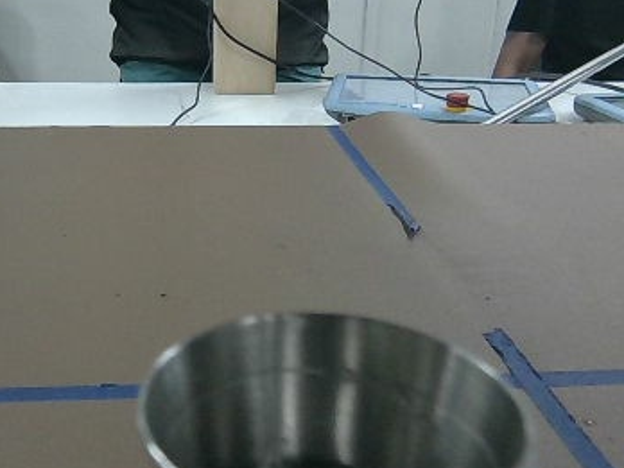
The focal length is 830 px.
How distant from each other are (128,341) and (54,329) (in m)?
0.035

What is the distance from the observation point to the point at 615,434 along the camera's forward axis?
1.024 ft

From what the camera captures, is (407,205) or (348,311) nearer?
(348,311)

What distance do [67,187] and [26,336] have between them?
201 mm

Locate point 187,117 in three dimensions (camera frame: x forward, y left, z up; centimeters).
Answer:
(114.4, 17.3, 16.2)

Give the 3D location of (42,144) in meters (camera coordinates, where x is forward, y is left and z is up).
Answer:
(0.623, 0.207, 0.069)

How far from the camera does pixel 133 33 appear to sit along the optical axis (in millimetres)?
1561

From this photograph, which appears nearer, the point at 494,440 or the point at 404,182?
the point at 494,440

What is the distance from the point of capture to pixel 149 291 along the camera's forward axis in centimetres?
39.7

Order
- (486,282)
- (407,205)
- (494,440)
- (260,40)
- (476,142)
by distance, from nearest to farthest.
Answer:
(494,440)
(486,282)
(407,205)
(476,142)
(260,40)

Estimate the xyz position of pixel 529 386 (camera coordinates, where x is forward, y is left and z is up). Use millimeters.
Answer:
(339, -85, -60)

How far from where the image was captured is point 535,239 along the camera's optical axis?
488 millimetres

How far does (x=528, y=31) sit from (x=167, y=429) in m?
1.919

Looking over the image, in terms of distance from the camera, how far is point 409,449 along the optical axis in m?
0.137

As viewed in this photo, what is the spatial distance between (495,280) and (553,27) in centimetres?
161.1

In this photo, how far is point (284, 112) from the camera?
3.895 ft

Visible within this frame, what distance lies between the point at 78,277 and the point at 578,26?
5.594 ft

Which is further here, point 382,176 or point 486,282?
point 382,176

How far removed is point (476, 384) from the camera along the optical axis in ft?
0.426

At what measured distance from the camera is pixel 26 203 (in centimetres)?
50.0

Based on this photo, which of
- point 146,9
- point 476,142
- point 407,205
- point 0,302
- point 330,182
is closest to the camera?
point 0,302

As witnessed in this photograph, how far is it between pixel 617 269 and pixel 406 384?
34.6cm

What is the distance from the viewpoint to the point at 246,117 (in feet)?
3.791
